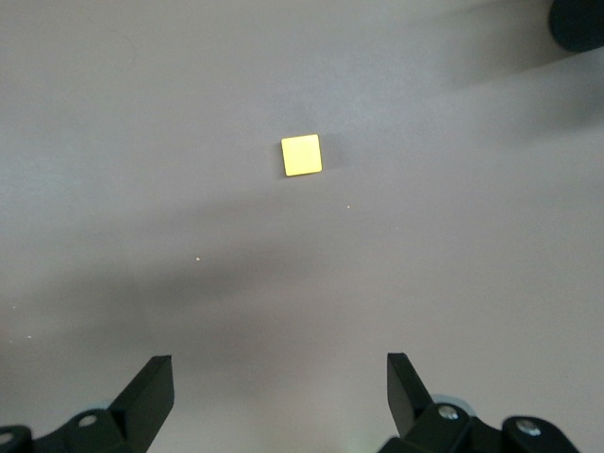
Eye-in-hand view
camera to the spot at column 3, row 219 distance pls

555mm

camera to the spot at column 296, row 376 distance pls

612mm

camera to the spot at column 334, row 93 distance pls

518mm

camera to the spot at column 260, row 157 distance pls

537mm

